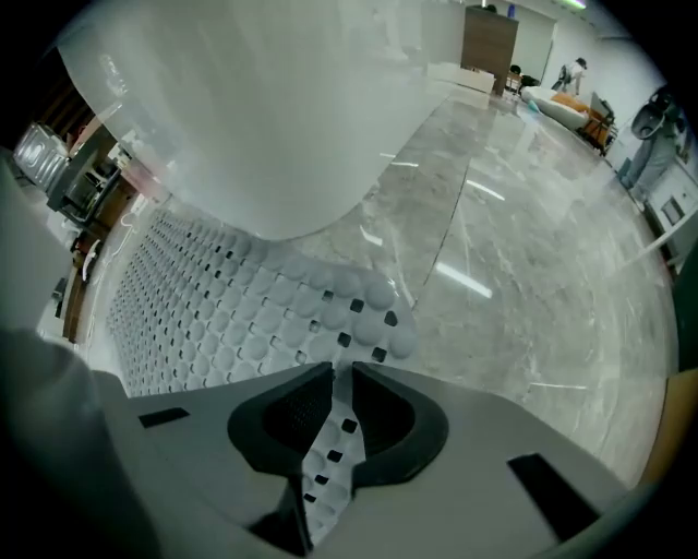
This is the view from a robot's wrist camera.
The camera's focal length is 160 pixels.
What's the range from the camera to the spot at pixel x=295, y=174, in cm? 11.4 cm
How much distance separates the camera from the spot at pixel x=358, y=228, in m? 0.183 m
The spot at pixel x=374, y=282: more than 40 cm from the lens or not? No
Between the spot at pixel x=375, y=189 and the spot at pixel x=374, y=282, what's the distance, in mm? 134 mm
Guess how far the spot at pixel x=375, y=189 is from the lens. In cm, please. 20.5 cm
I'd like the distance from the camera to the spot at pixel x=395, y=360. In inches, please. 4.9 in
